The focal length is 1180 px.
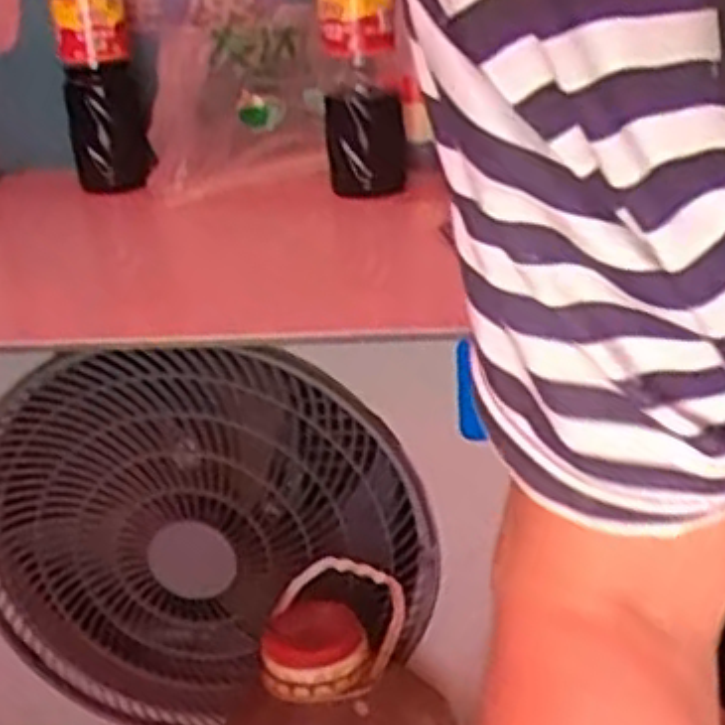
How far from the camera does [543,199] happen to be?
25.9cm

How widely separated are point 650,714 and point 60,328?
2.865 ft

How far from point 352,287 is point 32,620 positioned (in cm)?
43.5

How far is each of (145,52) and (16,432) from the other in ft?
1.211

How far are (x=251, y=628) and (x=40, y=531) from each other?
219mm

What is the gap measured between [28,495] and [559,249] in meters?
0.894

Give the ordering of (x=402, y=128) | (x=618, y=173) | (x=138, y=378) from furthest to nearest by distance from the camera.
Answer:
(x=402, y=128)
(x=138, y=378)
(x=618, y=173)

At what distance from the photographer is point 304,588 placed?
1042 mm

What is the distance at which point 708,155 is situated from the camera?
25.1 cm

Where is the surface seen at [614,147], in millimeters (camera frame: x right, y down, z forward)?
(52, -44, 245)

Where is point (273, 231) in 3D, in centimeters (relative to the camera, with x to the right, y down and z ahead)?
(-8.7, -12.8, 116.0)

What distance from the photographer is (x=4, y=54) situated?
43.57 inches

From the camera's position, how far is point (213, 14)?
1.172 m

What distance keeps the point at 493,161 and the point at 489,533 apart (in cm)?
89.4

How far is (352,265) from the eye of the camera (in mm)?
1159

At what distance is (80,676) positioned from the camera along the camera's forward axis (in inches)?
44.67

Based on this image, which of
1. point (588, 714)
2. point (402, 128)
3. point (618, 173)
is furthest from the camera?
point (402, 128)

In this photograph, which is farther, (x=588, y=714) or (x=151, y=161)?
(x=151, y=161)

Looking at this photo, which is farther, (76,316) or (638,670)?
(76,316)

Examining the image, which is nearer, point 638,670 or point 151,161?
point 638,670

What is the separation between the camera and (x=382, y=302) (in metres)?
1.149

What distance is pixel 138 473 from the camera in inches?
41.57

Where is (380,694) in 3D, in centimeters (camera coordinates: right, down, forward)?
(1.5, 27.2, 96.0)
